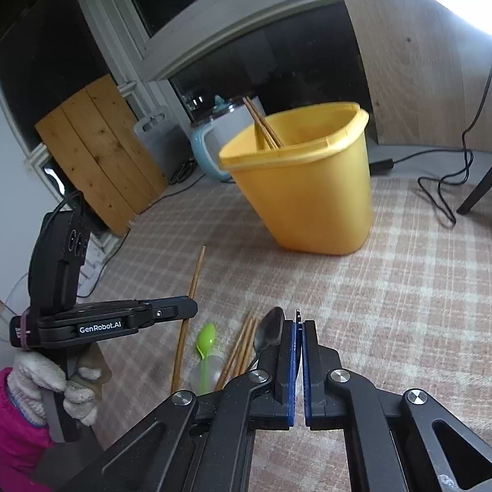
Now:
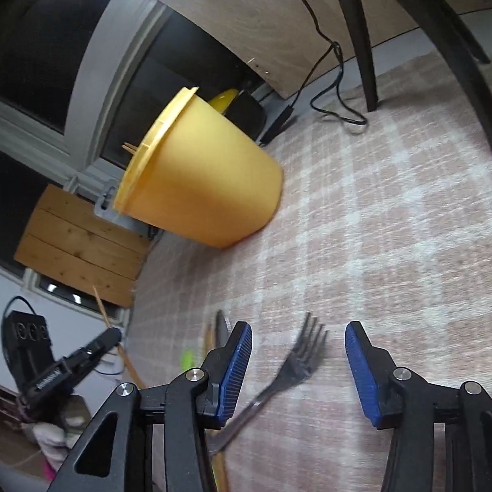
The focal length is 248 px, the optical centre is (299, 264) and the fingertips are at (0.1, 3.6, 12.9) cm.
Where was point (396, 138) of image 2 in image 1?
[472, 249]
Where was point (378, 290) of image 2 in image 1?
[433, 349]
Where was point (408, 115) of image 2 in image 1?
[485, 236]
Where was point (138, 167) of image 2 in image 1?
[304, 154]
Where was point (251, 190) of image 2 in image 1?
[359, 224]
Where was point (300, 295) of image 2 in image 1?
[370, 329]
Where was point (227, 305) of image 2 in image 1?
[282, 304]
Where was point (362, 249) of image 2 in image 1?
[429, 317]
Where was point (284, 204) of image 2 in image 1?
[367, 246]
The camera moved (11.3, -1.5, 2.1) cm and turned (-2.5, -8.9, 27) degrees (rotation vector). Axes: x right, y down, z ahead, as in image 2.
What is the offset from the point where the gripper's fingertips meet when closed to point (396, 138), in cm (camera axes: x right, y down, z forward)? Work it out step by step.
In image 1: (472, 249)
Lens distortion: too large to triangulate
Estimated depth ~ 17.0 cm
Right of the camera ~ 7.8 cm
Down from the camera ~ -10.1 cm
Offset = (right, down, depth) - fingertips = (7.8, -10.1, 17.0) - (0.1, 3.6, 12.9) = (7.7, -13.7, 4.1) cm
Between the fingers? no
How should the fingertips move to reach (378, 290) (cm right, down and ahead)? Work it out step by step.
In image 1: (433, 349)
Lens distortion: too large to triangulate
Estimated depth ~ 14.0 cm
Right of the camera ~ 4.6 cm
Down from the camera ~ 1.6 cm
Offset = (right, down, depth) - fingertips = (4.6, 1.6, 14.0) - (0.1, 3.6, 12.9) = (4.5, -2.0, 1.1) cm
Between the fingers? no
